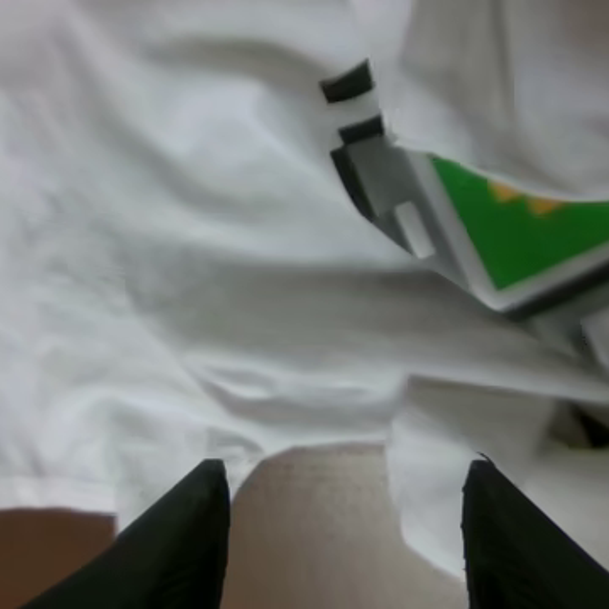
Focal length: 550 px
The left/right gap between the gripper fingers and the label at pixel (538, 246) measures 6.0 centimetres right.
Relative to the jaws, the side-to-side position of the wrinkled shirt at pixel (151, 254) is 8.0 centimetres left.
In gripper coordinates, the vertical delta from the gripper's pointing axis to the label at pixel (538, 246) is 1.6 centimetres up.
